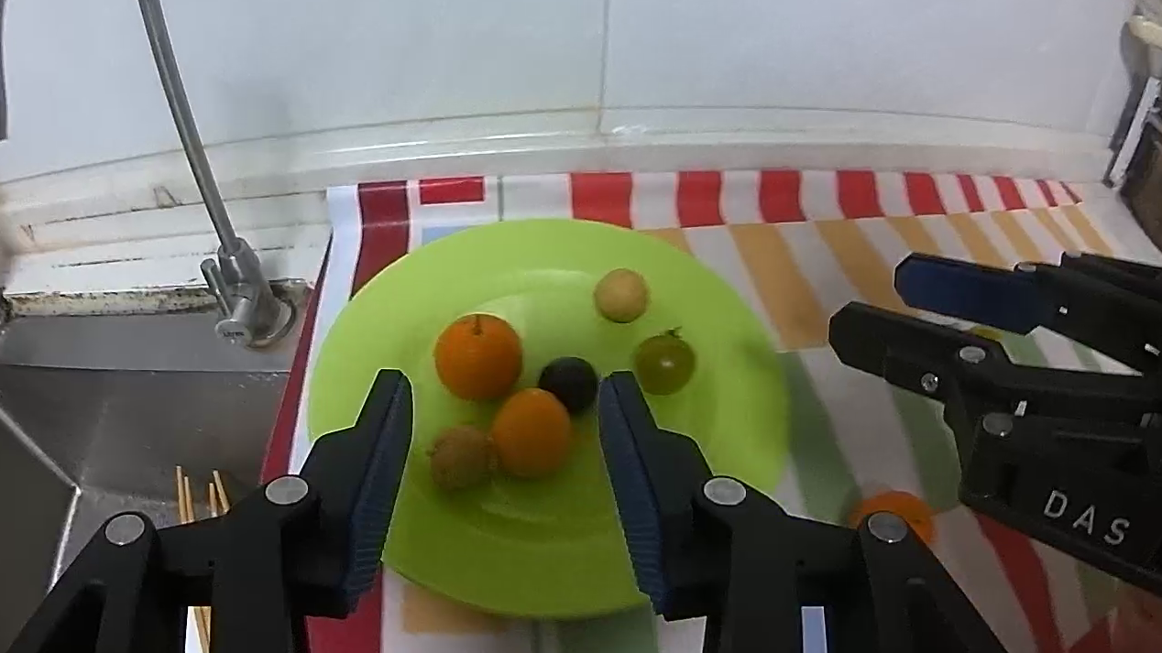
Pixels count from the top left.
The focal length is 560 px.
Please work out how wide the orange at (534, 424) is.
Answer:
32 millimeters
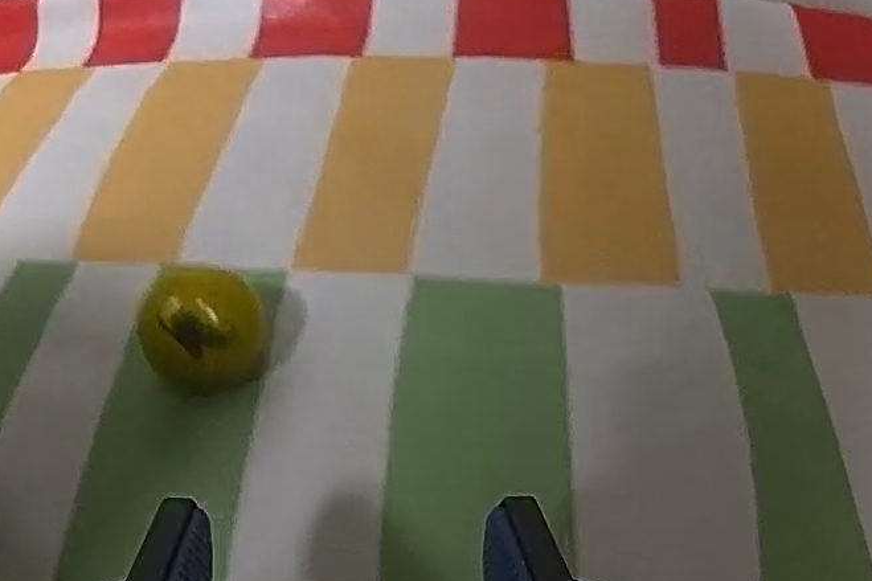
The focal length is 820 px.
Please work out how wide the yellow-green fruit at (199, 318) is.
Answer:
29 millimeters
